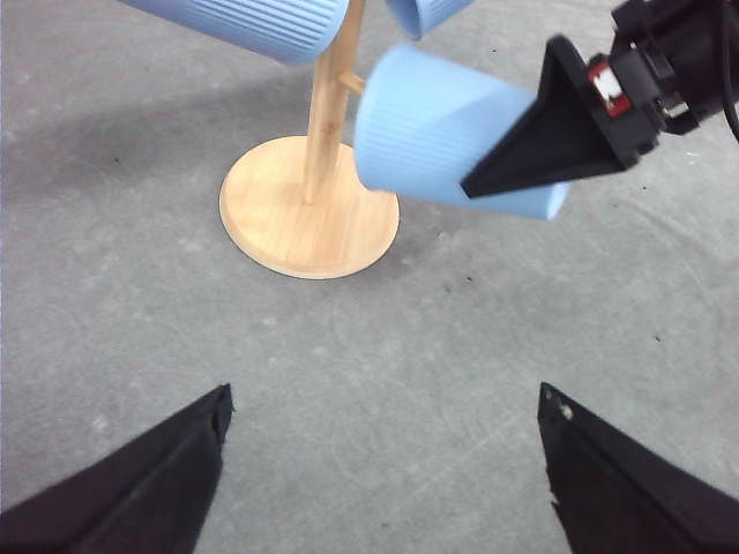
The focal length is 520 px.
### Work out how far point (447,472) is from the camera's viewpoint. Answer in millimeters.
around 357 millimeters

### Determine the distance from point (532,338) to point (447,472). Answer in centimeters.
around 13.6 centimeters

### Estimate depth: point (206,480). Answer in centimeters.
around 11.1 centimeters

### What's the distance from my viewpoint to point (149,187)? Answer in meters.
around 0.440 meters

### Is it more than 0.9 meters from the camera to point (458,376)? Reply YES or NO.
NO

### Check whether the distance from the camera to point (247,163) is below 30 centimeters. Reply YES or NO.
NO

